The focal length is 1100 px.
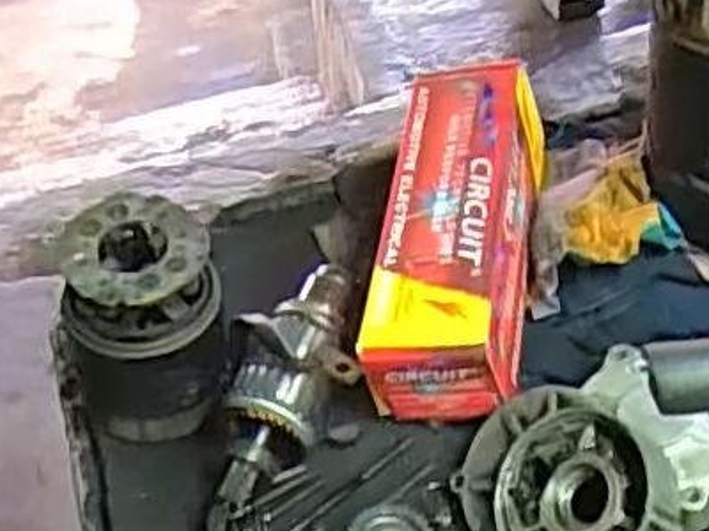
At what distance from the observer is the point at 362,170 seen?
68.7cm

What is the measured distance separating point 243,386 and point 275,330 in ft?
0.11

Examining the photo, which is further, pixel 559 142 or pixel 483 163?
pixel 559 142

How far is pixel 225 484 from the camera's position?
54.6 cm

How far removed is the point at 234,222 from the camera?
0.70 metres

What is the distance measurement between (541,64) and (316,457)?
2.15 m

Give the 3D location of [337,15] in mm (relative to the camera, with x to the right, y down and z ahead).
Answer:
(-41, -653, 2851)

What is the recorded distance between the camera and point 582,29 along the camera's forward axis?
8.558ft

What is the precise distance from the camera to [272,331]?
569 mm

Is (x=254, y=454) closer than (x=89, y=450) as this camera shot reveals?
Yes

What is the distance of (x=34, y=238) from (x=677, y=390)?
2132mm

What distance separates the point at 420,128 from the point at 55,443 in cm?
107.4

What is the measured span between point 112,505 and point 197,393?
0.240ft

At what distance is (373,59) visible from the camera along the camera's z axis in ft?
9.08

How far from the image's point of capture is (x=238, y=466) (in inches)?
21.55

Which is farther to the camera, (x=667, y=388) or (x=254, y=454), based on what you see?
(x=254, y=454)

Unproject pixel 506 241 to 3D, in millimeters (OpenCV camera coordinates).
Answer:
(80, -13, 573)

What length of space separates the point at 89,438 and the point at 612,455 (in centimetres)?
29.0

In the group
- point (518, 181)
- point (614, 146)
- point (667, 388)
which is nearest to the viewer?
point (667, 388)

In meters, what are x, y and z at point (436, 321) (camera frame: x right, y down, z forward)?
(0.041, 0.027, 0.540)

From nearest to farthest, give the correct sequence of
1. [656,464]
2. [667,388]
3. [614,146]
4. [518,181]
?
[667,388] < [656,464] < [518,181] < [614,146]

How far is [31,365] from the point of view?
168.3 centimetres

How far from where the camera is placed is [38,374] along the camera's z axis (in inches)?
65.67
